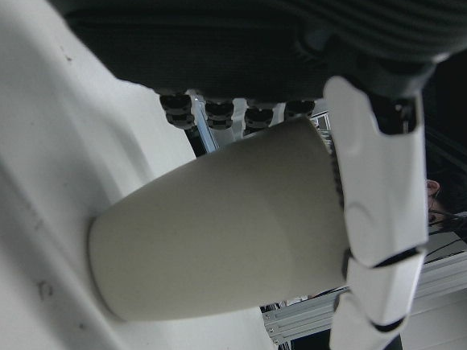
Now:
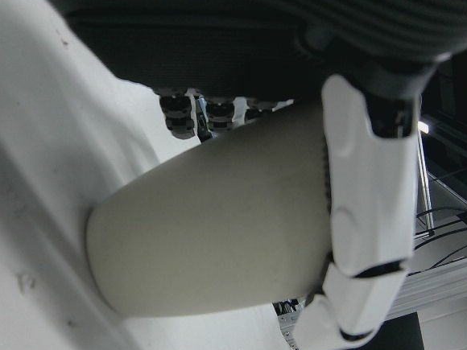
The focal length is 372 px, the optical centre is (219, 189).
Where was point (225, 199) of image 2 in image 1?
[223, 217]
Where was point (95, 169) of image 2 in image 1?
[97, 180]
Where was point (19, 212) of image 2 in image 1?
[35, 226]
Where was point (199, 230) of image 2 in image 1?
[199, 245]
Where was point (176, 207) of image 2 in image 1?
[179, 223]
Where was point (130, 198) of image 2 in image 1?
[134, 212]
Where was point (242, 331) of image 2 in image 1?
[229, 329]
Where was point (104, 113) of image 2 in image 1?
[103, 124]
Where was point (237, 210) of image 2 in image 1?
[235, 228]
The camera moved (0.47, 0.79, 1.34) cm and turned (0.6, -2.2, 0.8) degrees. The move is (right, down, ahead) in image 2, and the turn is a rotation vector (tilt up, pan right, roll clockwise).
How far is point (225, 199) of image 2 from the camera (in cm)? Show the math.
Same point in image 1: (223, 217)
Lens distortion: small
Without the rotation = (223, 217) rotated by (-0.6, 2.2, -0.8) degrees = (238, 221)
Parallax in y = 221 - 199 = 22 px
Pixels from centre = 221 - 189 = 32 px
Depth = (focal length * move down - pixels from centre * move ahead) / parallax = (372 * 0.79 - 32 * 1.34) / 22 = (293.88 - 42.88) / 22 = 251 / 22 = 11.4 cm
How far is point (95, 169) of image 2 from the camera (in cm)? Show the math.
Same point in image 1: (97, 180)
Lens distortion: small
Without the rotation = (97, 180) rotated by (-0.6, 2.2, -0.8) degrees = (113, 186)
Parallax in x = 113 - 95 = 18 px
Pixels from centre = 113 - 219 = -106 px
Depth = (focal length * move right - pixels from centre * move ahead) / parallax = (372 * 0.47 - (-106) * 1.34) / 18 = (174.84 - (-142.04)) / 18 = 316.88 / 18 = 17.6 cm
